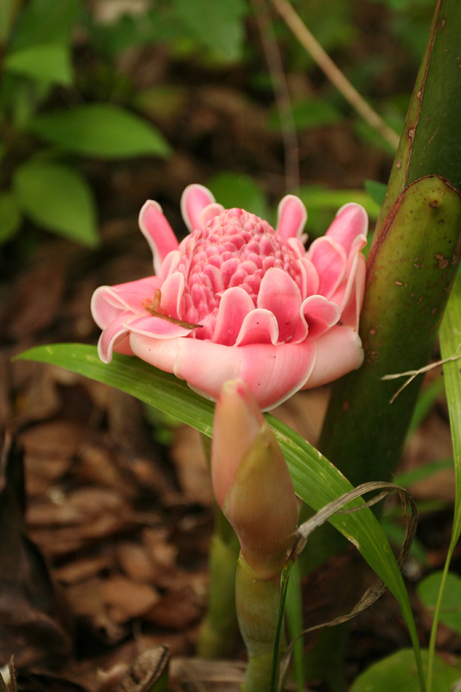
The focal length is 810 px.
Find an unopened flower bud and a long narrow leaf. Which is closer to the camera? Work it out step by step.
Unopened flower bud: pixel (252, 480), depth: about 27.9 cm
Long narrow leaf: pixel (293, 448), depth: about 32.5 cm
Depths: 27.9 < 32.5
Closer: unopened flower bud
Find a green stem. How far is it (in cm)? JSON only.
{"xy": [220, 589], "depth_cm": 41.1}
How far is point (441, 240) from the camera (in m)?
0.325
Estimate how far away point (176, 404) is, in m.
0.334
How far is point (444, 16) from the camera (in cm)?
31.1
